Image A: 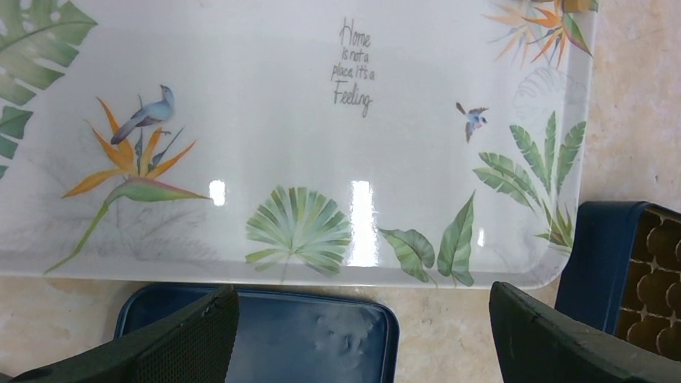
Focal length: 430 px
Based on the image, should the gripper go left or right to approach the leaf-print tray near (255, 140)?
Left
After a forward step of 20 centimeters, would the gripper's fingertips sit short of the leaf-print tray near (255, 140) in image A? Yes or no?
No
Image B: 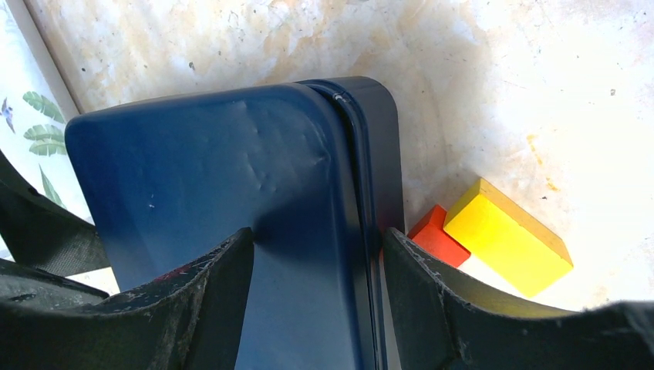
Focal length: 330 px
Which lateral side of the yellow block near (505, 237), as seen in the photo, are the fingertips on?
Left
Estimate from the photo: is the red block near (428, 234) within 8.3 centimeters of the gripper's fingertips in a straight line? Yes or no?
Yes
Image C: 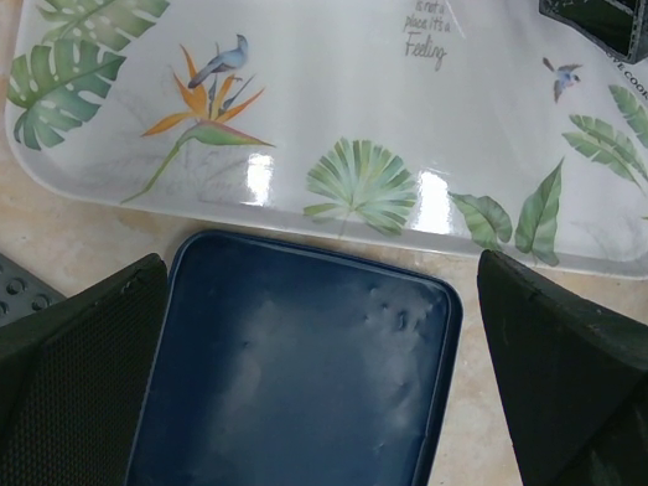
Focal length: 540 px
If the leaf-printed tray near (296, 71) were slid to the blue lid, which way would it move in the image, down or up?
Down
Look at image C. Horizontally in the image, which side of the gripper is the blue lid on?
Left
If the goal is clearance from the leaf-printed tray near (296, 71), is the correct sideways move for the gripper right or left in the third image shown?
Right
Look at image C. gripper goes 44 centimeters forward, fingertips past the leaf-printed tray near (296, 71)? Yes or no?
Yes
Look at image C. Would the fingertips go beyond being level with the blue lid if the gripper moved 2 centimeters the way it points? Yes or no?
No
